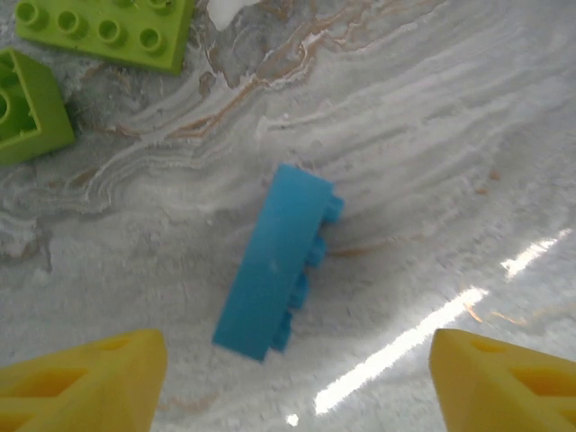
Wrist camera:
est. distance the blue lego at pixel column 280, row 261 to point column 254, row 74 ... 7.9 centimetres
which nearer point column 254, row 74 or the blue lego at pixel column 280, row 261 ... The blue lego at pixel column 280, row 261
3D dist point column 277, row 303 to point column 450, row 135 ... 9.5 centimetres
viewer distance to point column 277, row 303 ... 11.4 centimetres
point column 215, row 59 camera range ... 14.3 centimetres
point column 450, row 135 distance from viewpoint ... 14.0 centimetres
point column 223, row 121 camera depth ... 14.4 centimetres
